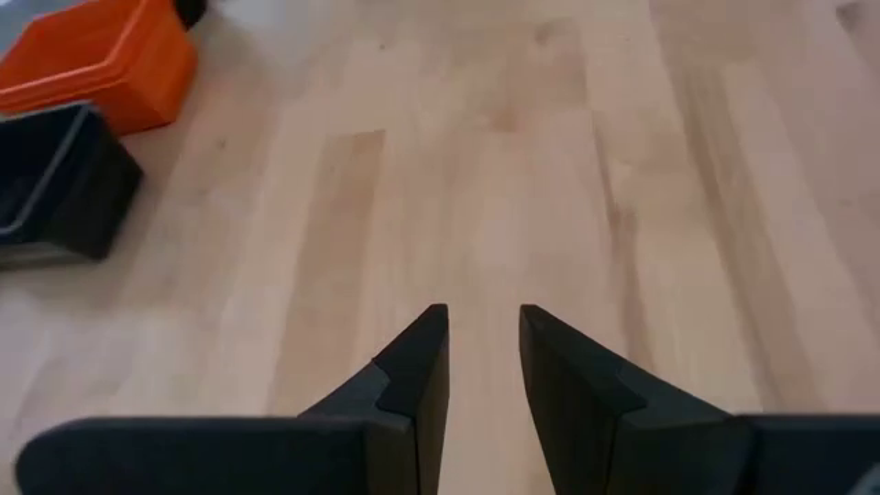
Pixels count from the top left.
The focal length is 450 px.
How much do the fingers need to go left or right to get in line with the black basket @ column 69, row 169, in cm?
Left 27.0 centimeters

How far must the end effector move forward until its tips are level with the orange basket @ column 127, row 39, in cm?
29.1 centimeters

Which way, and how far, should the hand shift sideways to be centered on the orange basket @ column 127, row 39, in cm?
Left 26.4 centimeters

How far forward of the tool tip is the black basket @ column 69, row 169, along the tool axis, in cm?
20.8 centimeters

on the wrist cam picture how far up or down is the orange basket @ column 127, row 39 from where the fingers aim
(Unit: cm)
Up 9.5 centimeters

